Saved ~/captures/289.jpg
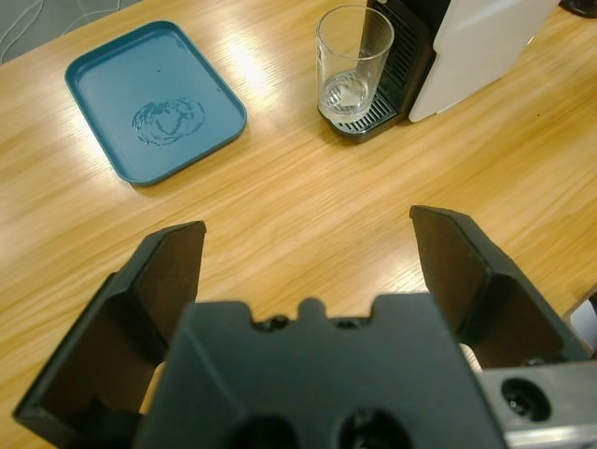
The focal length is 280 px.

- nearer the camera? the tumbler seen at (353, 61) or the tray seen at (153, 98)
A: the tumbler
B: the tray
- A: the tumbler
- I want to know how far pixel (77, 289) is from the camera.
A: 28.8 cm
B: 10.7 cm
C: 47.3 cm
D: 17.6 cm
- A: 28.8 cm
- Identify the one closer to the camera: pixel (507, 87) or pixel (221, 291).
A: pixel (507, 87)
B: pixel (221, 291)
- B: pixel (221, 291)
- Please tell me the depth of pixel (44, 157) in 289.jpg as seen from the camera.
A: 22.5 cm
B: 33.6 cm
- B: 33.6 cm
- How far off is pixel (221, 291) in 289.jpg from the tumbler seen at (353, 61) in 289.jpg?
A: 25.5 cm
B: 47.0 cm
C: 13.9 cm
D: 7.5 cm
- A: 25.5 cm
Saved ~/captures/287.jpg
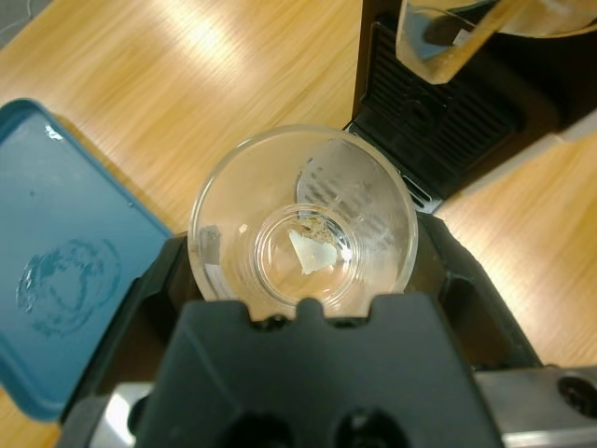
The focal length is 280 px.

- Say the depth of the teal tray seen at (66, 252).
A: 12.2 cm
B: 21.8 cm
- B: 21.8 cm
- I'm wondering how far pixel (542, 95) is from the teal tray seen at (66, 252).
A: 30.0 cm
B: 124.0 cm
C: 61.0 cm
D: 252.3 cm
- A: 30.0 cm
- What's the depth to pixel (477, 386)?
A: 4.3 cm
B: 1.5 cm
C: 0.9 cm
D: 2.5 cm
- A: 4.3 cm
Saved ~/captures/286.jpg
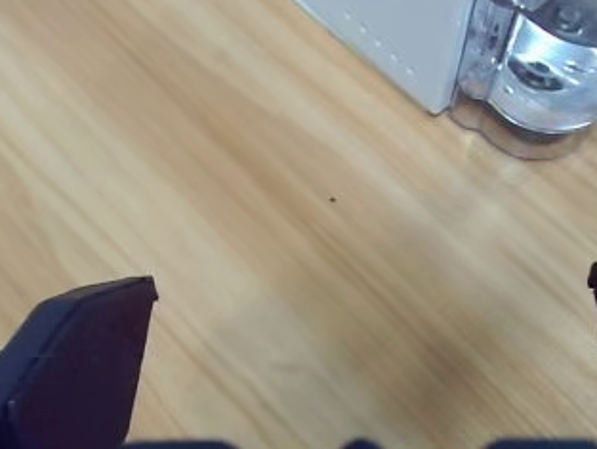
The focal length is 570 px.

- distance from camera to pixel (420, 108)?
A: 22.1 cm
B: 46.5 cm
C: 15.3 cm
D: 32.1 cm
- D: 32.1 cm
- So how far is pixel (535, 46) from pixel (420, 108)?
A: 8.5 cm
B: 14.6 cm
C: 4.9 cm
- A: 8.5 cm
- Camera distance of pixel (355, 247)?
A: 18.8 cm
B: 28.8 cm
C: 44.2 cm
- B: 28.8 cm
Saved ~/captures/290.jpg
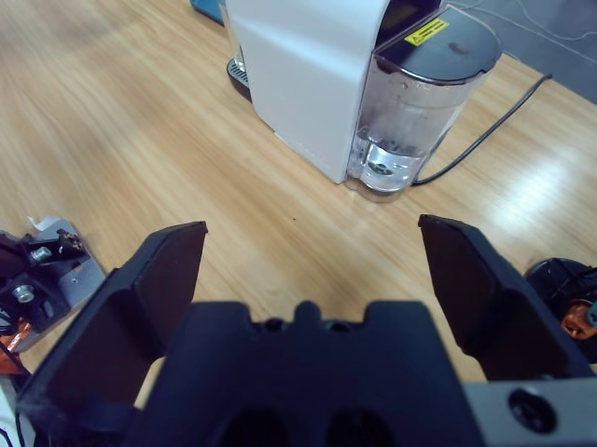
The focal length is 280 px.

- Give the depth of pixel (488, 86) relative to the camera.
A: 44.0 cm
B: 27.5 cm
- A: 44.0 cm
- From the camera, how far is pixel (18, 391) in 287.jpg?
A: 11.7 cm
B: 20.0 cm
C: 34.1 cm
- B: 20.0 cm
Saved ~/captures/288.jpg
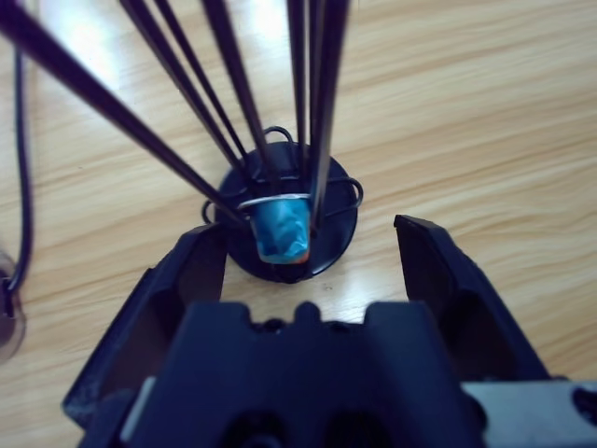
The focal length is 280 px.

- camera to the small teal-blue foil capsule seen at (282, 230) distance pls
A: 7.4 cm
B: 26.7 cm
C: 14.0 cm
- C: 14.0 cm
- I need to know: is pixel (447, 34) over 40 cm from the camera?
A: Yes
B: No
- B: No
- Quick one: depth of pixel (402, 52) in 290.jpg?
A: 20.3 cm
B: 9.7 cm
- A: 20.3 cm
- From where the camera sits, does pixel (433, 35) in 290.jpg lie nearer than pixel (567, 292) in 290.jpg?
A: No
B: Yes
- B: Yes
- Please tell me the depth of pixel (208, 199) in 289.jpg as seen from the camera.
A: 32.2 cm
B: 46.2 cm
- A: 32.2 cm
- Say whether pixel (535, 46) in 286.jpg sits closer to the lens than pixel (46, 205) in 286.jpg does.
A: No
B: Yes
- B: Yes
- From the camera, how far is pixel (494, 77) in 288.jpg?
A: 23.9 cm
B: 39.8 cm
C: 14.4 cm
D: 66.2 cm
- A: 23.9 cm
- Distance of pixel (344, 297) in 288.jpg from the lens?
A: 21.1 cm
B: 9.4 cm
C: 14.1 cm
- A: 21.1 cm
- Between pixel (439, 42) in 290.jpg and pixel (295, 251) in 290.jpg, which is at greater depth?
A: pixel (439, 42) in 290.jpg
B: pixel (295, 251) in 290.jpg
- B: pixel (295, 251) in 290.jpg
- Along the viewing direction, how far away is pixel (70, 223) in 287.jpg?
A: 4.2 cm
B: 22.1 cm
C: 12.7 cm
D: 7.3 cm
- B: 22.1 cm
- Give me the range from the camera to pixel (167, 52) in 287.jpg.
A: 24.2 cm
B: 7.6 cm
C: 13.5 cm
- A: 24.2 cm
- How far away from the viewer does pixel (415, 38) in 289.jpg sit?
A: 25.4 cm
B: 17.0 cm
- A: 25.4 cm
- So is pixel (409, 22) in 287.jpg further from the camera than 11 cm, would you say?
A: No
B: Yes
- A: No
